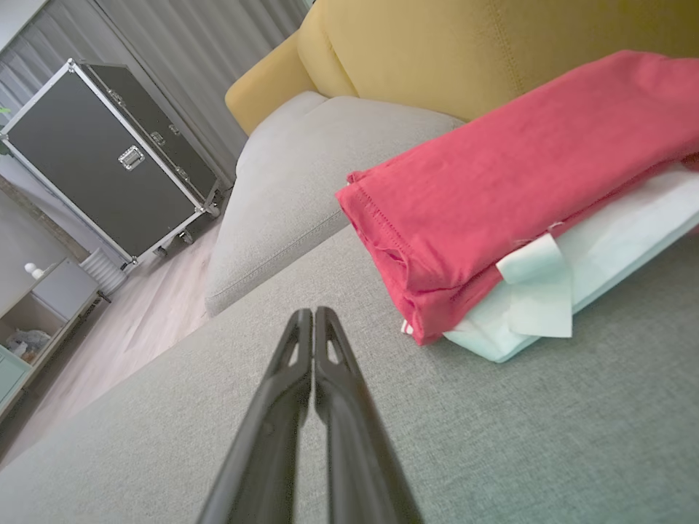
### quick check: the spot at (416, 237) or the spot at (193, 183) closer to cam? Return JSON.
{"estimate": "spot at (416, 237)"}

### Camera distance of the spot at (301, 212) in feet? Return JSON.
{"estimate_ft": 2.0}

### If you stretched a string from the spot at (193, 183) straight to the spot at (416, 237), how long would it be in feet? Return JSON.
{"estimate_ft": 9.0}

